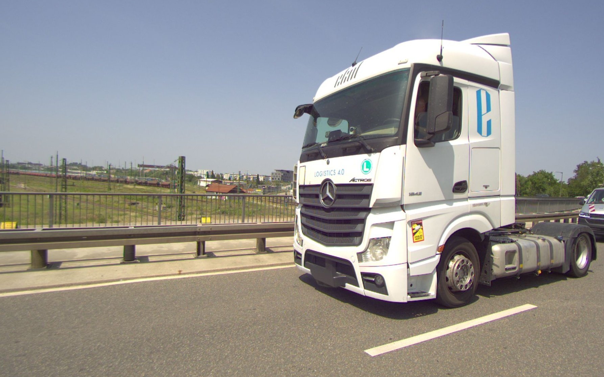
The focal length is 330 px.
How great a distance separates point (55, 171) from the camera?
45007 mm

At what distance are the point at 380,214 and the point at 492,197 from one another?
1.61 metres

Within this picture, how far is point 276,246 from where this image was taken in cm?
748

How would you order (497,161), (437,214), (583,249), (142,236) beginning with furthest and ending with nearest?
(583,249), (142,236), (497,161), (437,214)

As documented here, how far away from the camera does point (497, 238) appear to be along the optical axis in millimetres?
5222

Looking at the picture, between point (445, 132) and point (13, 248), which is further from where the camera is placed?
point (13, 248)

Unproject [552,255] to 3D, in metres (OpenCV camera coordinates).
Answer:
(4.28, 1.09, 5.71)

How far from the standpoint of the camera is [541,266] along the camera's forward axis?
674 cm

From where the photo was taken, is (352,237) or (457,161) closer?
(457,161)

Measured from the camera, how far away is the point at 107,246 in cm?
659

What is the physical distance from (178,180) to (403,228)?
77.8ft

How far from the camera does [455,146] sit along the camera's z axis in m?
4.38

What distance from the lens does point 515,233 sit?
543cm

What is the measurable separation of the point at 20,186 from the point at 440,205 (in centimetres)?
867

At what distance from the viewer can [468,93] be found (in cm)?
416

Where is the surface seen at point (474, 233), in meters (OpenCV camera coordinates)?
(2.41, 0.61, 4.67)

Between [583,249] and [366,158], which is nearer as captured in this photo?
[366,158]

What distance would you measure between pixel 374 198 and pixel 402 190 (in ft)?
1.56

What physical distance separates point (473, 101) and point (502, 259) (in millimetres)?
2483

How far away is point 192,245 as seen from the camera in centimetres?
720

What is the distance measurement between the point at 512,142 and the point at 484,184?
3.21 ft

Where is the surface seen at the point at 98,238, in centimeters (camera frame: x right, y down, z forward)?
(-348, 83, 568)

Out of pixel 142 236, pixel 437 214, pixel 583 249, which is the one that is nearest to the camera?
pixel 437 214
